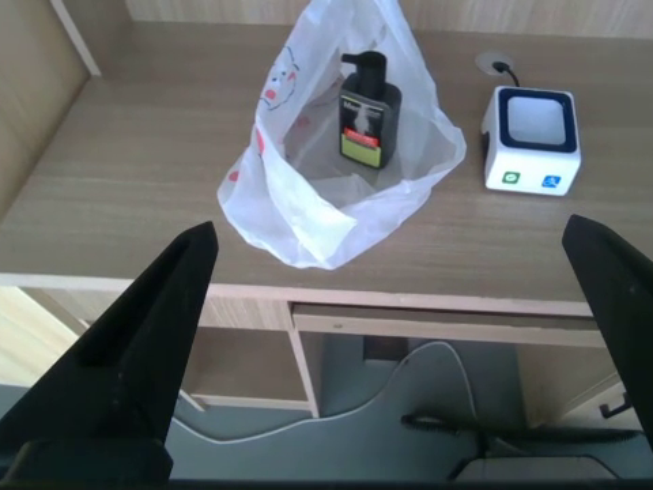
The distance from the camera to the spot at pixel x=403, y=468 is 38.9 in.
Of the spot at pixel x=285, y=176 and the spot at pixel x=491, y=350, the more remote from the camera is the spot at pixel x=491, y=350.
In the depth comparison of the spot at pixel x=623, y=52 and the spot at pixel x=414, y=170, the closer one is the spot at pixel x=414, y=170.
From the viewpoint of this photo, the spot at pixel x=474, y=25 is 27.5 in away.
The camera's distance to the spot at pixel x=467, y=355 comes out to 44.5 in.
